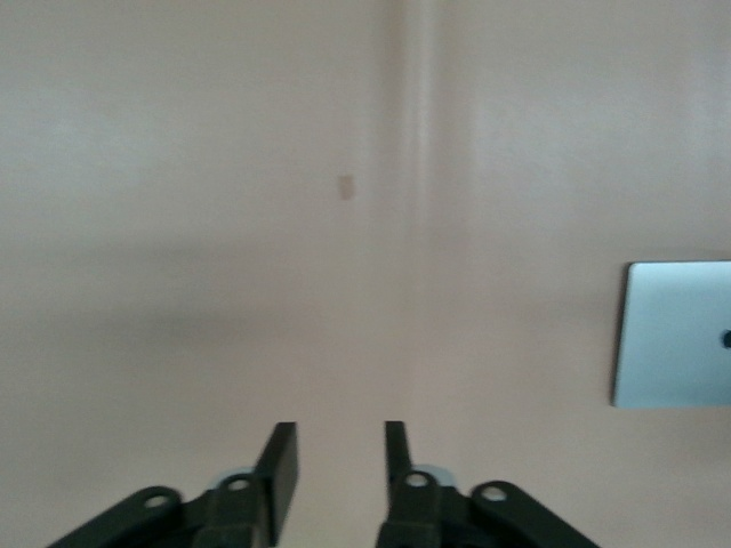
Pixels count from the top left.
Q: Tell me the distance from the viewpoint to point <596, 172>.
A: 558 mm
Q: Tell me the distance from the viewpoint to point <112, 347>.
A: 586 mm
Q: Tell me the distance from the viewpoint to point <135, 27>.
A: 504 mm
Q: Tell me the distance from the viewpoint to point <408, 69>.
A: 524 mm
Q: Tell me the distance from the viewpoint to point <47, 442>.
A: 612 mm
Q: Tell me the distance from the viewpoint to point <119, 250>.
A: 558 mm
